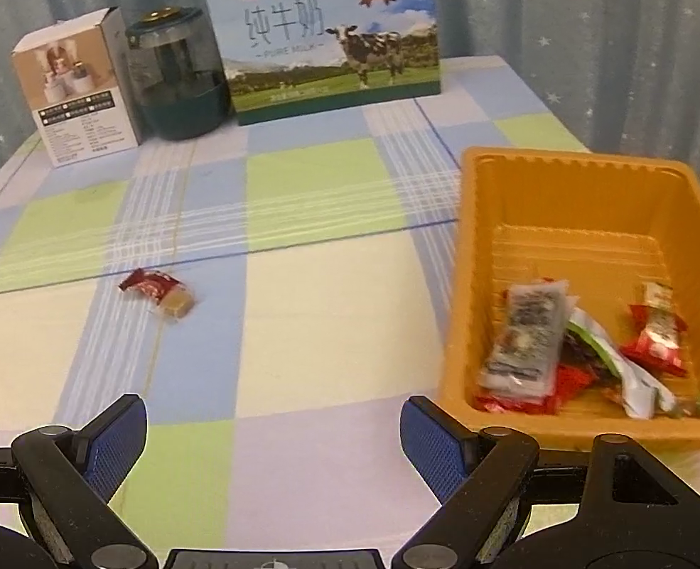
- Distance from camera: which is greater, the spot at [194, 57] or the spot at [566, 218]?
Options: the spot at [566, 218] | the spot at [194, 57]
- the spot at [194, 57]
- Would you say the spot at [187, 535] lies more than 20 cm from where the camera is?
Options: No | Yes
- Yes
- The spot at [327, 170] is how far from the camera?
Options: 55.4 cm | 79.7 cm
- 55.4 cm
